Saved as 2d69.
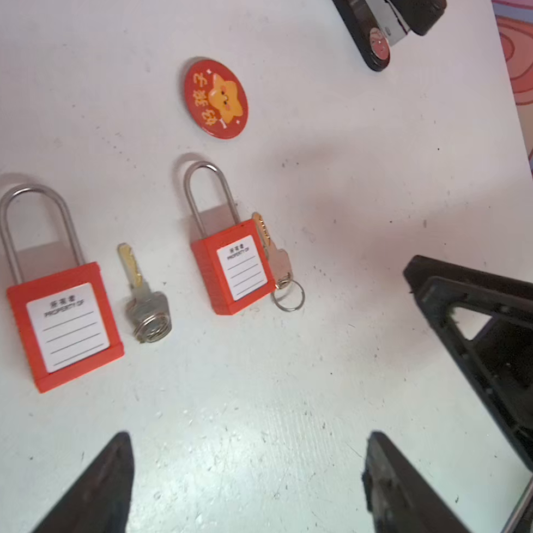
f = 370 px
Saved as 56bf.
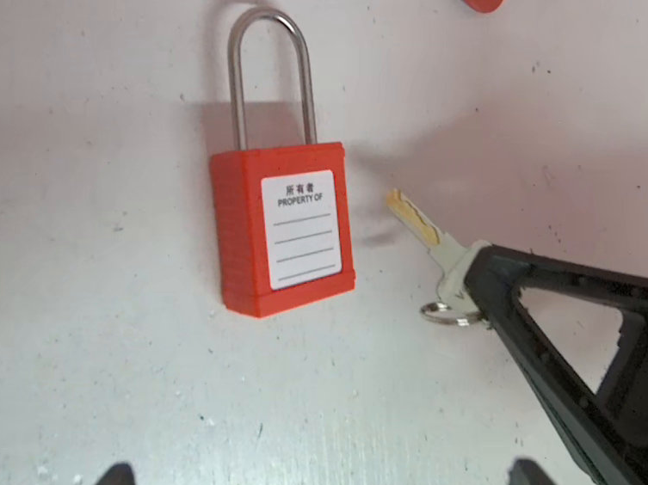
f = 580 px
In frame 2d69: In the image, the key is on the left.
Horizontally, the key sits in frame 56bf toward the right.
